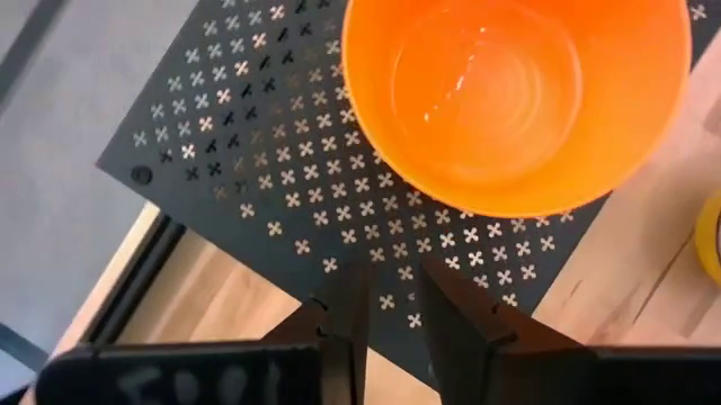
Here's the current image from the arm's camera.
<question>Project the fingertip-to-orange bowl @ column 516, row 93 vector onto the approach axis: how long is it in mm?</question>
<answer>Approximately 77 mm</answer>
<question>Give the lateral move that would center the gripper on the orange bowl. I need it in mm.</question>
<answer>Right 59 mm</answer>
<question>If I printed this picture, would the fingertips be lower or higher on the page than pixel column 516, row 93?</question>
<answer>Lower</answer>
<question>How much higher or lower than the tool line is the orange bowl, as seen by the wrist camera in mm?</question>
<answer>Up 47 mm</answer>
